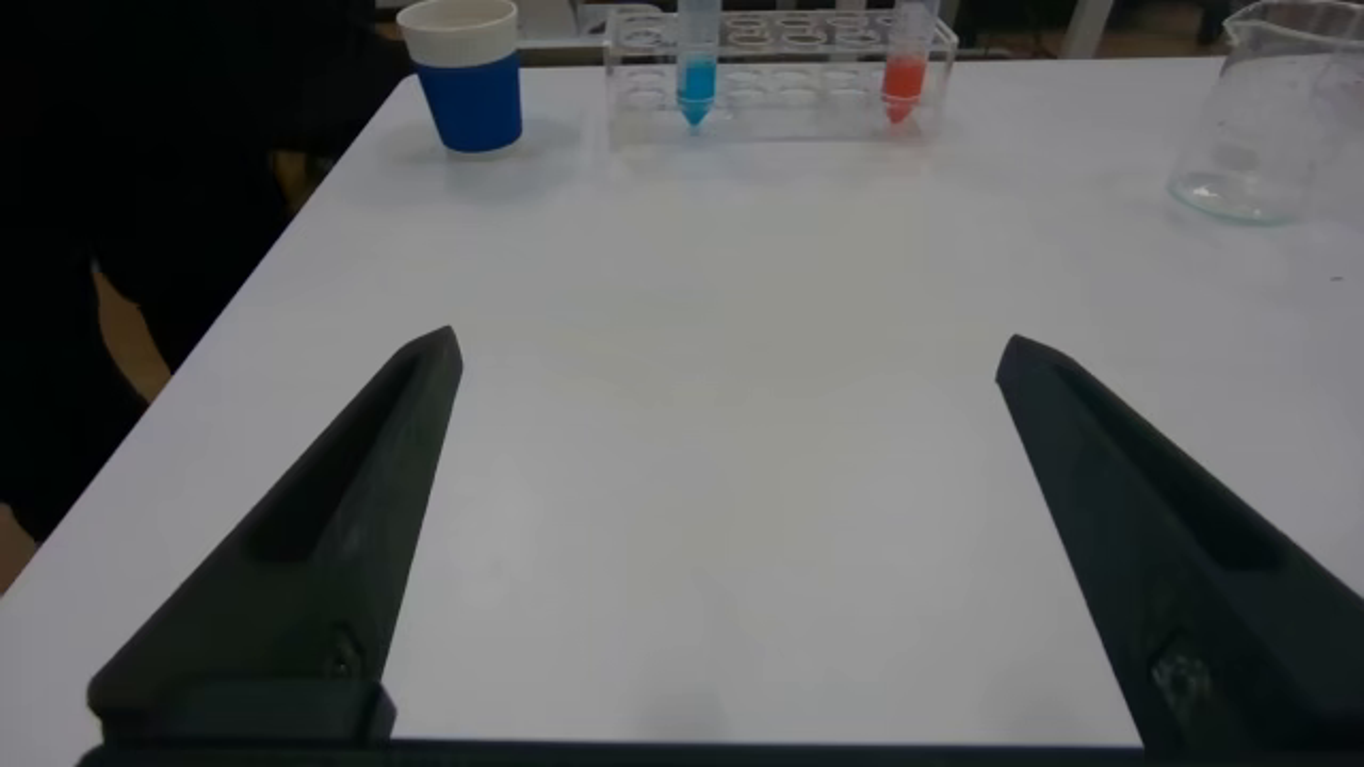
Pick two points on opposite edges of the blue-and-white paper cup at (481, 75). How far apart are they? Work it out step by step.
True size ≈ 6.2 cm
Opposite edges: (421, 77), (516, 74)
Size in the image = sqrt((516 - 421)^2 + (77 - 74)^2) = 95 px
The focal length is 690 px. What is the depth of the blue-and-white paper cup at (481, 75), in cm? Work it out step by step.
Distance = focal length * true size / size in the image = 690 * 6.2 / 95 = 45.0 cm
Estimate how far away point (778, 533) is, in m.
0.264
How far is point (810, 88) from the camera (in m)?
0.558
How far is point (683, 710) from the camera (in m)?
0.217
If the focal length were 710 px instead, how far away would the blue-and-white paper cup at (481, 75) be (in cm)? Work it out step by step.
Distance = focal length * true size / size in the image = 710 * 6.2 / 95 = 46.3 cm
